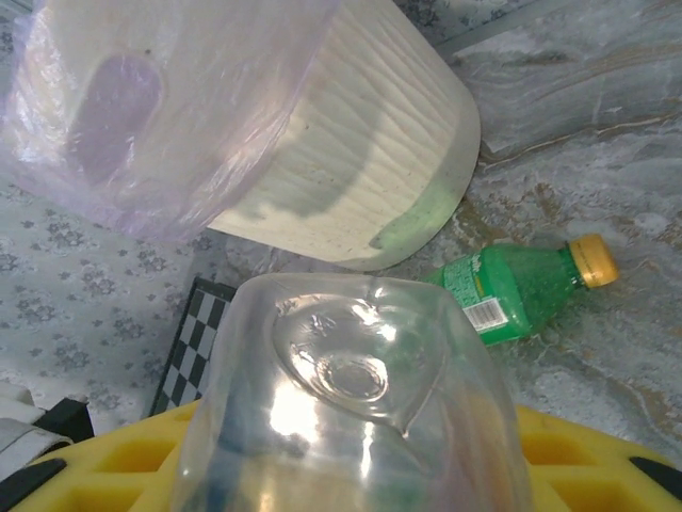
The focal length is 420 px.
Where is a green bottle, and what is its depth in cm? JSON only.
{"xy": [522, 283], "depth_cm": 24.7}
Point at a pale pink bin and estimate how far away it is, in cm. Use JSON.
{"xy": [352, 160], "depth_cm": 28.2}
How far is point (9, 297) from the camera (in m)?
0.570
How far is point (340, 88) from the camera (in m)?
0.254
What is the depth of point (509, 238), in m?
0.313
